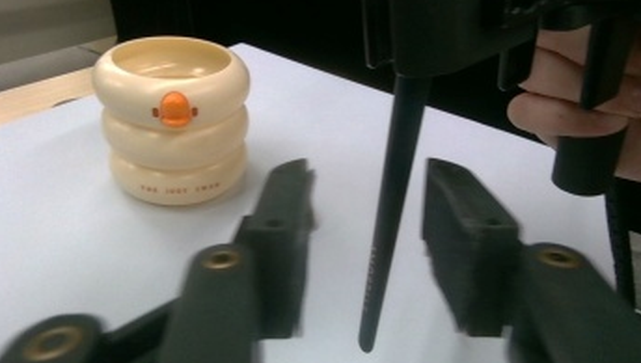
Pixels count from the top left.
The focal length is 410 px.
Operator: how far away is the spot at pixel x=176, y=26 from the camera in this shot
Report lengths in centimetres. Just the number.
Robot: 133.0
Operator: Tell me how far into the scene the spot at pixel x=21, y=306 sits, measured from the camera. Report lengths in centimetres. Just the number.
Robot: 22.3
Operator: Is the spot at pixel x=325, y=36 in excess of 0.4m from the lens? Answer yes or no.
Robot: Yes
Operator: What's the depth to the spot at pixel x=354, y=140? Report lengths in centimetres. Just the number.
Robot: 41.0
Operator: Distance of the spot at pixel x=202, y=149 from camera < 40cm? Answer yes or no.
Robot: Yes
